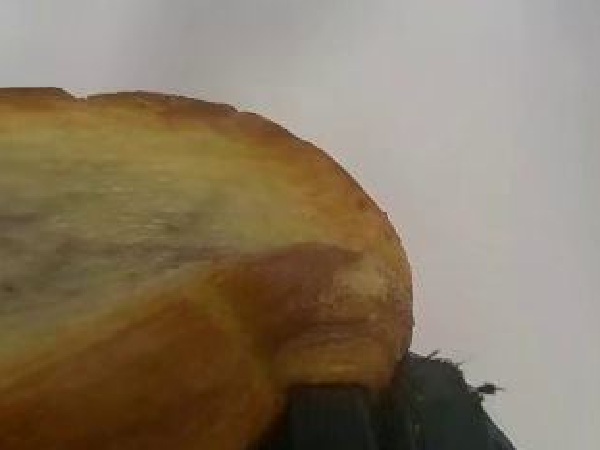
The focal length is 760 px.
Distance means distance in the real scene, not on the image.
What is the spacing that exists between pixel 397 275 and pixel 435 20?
0.412 ft

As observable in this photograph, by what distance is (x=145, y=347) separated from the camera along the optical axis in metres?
0.076

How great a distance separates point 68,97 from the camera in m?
0.135

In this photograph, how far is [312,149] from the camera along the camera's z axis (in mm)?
128

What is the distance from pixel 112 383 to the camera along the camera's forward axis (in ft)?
0.237

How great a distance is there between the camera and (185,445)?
0.236 ft

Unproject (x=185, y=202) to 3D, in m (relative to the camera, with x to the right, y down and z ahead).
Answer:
(-0.017, -0.003, 0.112)

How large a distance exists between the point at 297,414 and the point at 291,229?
0.123ft

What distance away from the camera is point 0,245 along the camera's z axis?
104mm

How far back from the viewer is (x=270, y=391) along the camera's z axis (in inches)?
3.01

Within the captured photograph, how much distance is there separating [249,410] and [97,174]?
0.185ft

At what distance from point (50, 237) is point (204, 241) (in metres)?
0.022

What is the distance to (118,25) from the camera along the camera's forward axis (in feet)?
0.599

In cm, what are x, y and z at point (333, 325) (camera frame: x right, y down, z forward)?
(0.3, 1.1, 7.9)

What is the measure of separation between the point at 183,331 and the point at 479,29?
0.146 metres

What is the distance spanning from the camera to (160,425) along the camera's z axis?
72 millimetres

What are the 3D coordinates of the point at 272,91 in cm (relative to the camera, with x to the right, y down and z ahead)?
(-0.6, -2.9, 17.4)
